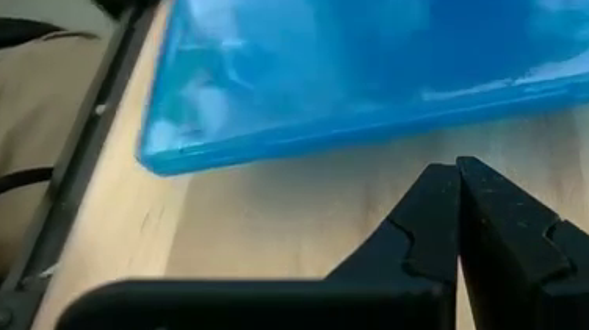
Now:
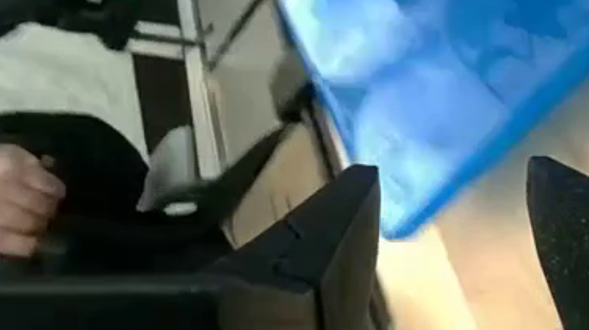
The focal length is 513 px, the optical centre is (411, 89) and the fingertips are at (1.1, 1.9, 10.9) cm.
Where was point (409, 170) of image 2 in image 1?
[214, 115]
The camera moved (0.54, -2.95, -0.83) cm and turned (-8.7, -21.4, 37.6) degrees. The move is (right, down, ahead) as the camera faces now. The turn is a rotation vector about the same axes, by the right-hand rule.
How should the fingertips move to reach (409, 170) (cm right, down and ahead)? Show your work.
Match in image 1: (214, 115)
Lens distortion: small
Without the rotation = (214, 115) rotated by (8.7, 21.4, -37.6) degrees = (431, 91)
Parallax in y = 91 - 170 = -79 px
Pixels from centre = 91 - 89 = 2 px
Depth = (focal length * move down - pixels from centre * move ahead) / parallax = (513 * (-2.95) - 2 * (-0.83)) / (-79) = (-1513.35 - (-1.66)) / (-79) = -1511.69 / (-79) = 19.1 cm
Right of the camera = (x - centre x) * depth / focal length = (409 - 411) * 19.1 / 513 = -0.1 cm
Down from the camera = (y - centre y) * depth / focal length = (170 - 89) * 19.1 / 513 = 3.0 cm
Offset = (right, down, depth) - fingertips = (-0.1, 3.0, 19.1) - (1.1, 1.9, 10.9) = (-1.2, 1.1, 8.2) cm
Between the fingers? no
